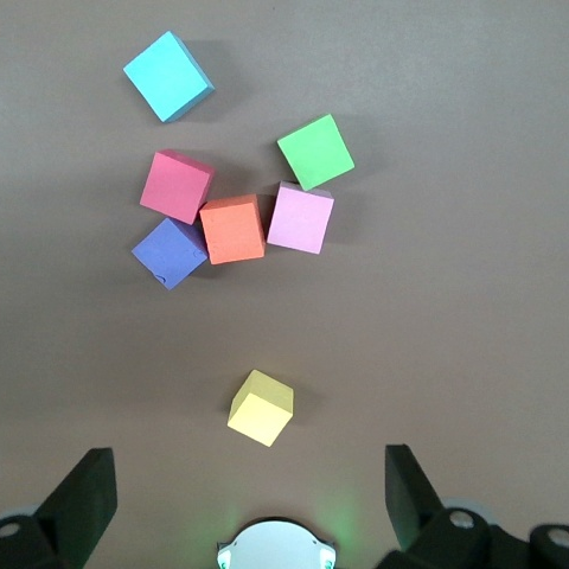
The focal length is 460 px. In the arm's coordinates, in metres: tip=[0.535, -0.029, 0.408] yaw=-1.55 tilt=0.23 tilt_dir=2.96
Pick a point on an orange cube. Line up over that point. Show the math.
Orange cube: at (232, 225)
Where the gripper would land: (282, 232)
Offset right in the picture ≈ -0.053 m
Offset up in the picture ≈ 0.007 m
Picture right, in the arm's axes = (cos(yaw), sin(yaw)) = (cos(-1.55), sin(-1.55)) = (0.021, -1.000)
Picture up, in the arm's axes = (-sin(yaw), cos(yaw)) = (1.000, 0.021)
Move = offset right × picture right + offset up × picture up = -0.053 × (0.021, -1.000) + 0.007 × (1.000, 0.021) = (0.006, 0.053) m
New position = tip + move = (0.535, -0.029) + (0.006, 0.053) = (0.541, 0.024) m
Length of the move = √(0.006² + 0.053²) = 0.053 m
Lined up before the move (within 0.02 m)? 0.053 ≥ 0.02, so no
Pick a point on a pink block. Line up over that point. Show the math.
Pink block: at (177, 186)
Where the gripper would land: (282, 232)
Offset right in the picture ≈ -0.110 m
Offset up in the picture ≈ 0.049 m
Picture right, in the arm's axes = (cos(yaw), sin(yaw)) = (cos(-1.55), sin(-1.55)) = (0.021, -1.000)
Picture up, in the arm's axes = (-sin(yaw), cos(yaw)) = (1.000, 0.021)
Move = offset right × picture right + offset up × picture up = -0.110 × (0.021, -1.000) + 0.049 × (1.000, 0.021) = (0.047, 0.111) m
New position = tip + move = (0.535, -0.029) + (0.047, 0.111) = (0.582, 0.082) m
Length of the move = √(0.047² + 0.111²) = 0.121 m
Lined up before the move (within 0.02 m)? 0.121 ≥ 0.02, so no
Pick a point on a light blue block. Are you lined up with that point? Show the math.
Light blue block: at (164, 71)
Where the gripper would land: (282, 232)
Offset right in the picture ≈ -0.114 m
Offset up in the picture ≈ 0.161 m
Picture right, in the arm's axes = (cos(yaw), sin(yaw)) = (cos(-1.55), sin(-1.55)) = (0.021, -1.000)
Picture up, in the arm's axes = (-sin(yaw), cos(yaw)) = (1.000, 0.021)
Move = offset right × picture right + offset up × picture up = -0.114 × (0.021, -1.000) + 0.161 × (1.000, 0.021) = (0.159, 0.117) m
New position = tip + move = (0.535, -0.029) + (0.159, 0.117) = (0.694, 0.088) m
Length of the move = √(0.159² + 0.117²) = 0.197 m
Lined up (within 0.02 m)? 0.197 ≥ 0.02, so no
